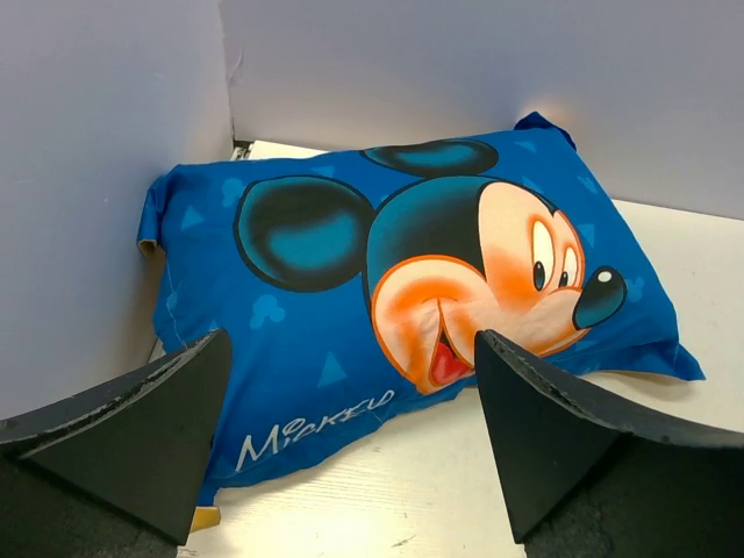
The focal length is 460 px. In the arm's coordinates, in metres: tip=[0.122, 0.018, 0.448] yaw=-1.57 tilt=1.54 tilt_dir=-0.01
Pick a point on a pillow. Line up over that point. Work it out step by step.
Pillow: at (352, 270)
Going straight down, the gripper lands at: (313, 541)
Offset right in the picture ≈ 0.015 m
Offset up in the picture ≈ 0.218 m
Picture right, in the arm's axes = (cos(yaw), sin(yaw)) = (cos(-1.57), sin(-1.57)) = (0.001, -1.000)
Picture up, in the arm's axes = (-sin(yaw), cos(yaw)) = (1.000, 0.001)
Move = offset right × picture right + offset up × picture up = 0.015 × (0.001, -1.000) + 0.218 × (1.000, 0.001) = (0.218, -0.015) m
Target = tip + move = (0.122, 0.018) + (0.218, -0.015) = (0.340, 0.003) m
Length of the move = √(0.218² + (-0.015)²) = 0.219 m
Lined up before the move (within 0.02 m)? 0.219 ≥ 0.02, so no
